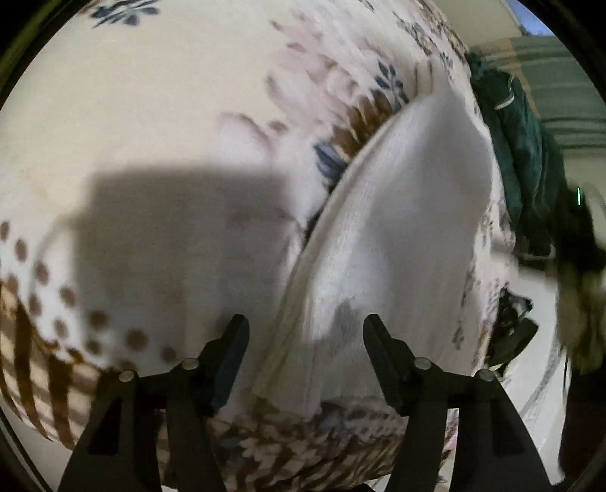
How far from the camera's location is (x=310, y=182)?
0.465ft

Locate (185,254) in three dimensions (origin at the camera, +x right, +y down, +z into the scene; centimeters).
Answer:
(-5.9, 0.0, 10.5)

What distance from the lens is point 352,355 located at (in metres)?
0.15

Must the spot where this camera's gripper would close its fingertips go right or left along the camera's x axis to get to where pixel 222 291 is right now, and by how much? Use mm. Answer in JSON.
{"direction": "left", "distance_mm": 43}

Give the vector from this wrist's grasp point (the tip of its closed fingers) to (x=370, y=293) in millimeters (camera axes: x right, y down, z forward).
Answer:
(47, -7, 27)

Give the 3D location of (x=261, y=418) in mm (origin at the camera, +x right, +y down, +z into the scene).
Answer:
(-30, 115, 131)

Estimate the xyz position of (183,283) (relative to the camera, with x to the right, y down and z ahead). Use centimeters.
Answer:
(-6.0, 1.5, 10.5)

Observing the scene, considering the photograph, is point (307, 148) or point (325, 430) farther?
point (325, 430)

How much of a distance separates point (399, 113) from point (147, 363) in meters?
0.27

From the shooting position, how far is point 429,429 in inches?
1.63

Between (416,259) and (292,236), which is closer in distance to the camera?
(292,236)

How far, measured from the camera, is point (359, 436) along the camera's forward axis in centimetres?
18.6

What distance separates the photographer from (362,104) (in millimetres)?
170

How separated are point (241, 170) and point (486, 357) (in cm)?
89.1

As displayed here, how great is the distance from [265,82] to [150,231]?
0.375 ft

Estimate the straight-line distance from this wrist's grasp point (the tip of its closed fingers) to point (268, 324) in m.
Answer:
0.02

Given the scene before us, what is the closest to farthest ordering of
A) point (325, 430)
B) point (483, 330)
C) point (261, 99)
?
point (261, 99)
point (325, 430)
point (483, 330)

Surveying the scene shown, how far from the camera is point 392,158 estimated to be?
6.42 inches

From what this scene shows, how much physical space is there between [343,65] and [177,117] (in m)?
0.15

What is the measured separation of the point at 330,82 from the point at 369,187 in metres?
0.10

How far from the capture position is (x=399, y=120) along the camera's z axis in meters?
0.17

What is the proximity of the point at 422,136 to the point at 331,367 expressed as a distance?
22.2 cm

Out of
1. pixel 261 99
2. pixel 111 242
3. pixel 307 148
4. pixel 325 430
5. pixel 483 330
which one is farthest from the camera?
pixel 483 330

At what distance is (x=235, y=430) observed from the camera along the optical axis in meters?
0.12

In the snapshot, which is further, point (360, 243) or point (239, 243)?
point (360, 243)

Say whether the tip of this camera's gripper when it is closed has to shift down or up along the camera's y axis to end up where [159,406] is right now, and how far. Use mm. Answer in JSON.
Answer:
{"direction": "down", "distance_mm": 20}

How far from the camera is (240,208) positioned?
119 millimetres
